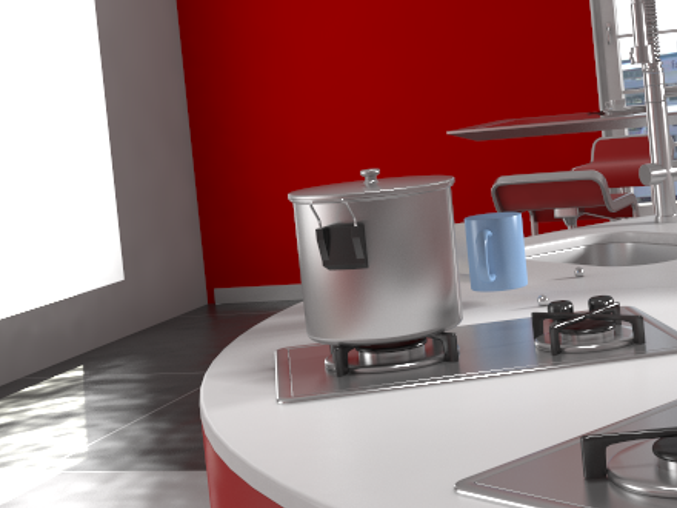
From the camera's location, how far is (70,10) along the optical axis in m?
7.43

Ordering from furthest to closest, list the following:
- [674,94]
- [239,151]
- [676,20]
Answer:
1. [239,151]
2. [676,20]
3. [674,94]

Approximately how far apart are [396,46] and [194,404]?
113 inches

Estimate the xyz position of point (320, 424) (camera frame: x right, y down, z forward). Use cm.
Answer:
(-2, 16, 132)

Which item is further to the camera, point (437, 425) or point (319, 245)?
point (319, 245)

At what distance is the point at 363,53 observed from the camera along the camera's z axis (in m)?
7.79

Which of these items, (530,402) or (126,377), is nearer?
(530,402)

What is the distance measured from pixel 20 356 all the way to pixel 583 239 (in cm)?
460

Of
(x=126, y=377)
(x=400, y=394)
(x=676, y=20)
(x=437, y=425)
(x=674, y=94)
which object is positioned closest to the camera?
(x=437, y=425)

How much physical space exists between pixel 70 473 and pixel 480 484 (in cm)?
392

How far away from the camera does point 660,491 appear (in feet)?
3.16

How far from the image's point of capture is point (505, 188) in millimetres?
4612

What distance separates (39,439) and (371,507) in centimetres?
449

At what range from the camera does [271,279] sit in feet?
27.0

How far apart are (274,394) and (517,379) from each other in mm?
259

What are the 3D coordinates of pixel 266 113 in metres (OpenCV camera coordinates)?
(-0.42, -0.83, 8.07)

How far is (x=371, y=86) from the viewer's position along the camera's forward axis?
7806mm

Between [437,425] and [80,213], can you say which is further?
[80,213]

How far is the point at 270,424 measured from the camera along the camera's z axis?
1346 mm

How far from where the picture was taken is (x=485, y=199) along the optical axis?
25.1ft

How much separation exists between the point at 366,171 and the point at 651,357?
376 mm

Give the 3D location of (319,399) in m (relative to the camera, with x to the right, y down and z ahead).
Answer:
(-0.02, 0.15, 1.42)

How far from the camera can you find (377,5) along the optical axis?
304 inches
